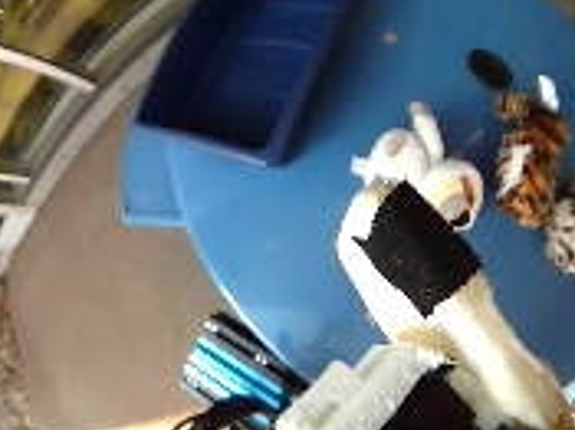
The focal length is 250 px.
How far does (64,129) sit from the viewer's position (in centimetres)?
144.9

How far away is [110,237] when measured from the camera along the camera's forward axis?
1.461 meters

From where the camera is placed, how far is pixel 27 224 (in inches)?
73.58

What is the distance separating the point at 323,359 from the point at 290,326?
6.8cm

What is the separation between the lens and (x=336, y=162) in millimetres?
353

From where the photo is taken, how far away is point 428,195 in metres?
0.254

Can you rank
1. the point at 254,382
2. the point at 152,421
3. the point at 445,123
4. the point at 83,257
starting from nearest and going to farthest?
the point at 445,123 → the point at 254,382 → the point at 152,421 → the point at 83,257

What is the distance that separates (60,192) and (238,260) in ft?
7.834

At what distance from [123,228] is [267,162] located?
5.142 ft

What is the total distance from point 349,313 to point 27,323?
3569 millimetres

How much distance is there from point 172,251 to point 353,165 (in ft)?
4.104

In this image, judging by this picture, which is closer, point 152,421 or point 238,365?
point 238,365

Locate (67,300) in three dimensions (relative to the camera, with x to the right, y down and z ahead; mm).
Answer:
(-1880, 640, 1540)

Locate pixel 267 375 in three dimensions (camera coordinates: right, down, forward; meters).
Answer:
(-0.027, 0.285, 0.387)

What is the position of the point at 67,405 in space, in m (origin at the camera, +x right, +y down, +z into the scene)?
(-2.237, 1.857, 1.413)

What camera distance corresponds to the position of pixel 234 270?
373 millimetres

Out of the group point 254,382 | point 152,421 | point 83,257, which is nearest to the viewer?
point 254,382

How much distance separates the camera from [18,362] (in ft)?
5.929

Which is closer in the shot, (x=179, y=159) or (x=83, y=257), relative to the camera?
(x=179, y=159)

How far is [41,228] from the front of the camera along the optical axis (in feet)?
5.881

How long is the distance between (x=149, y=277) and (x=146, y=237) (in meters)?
0.246

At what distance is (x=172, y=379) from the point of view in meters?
1.181
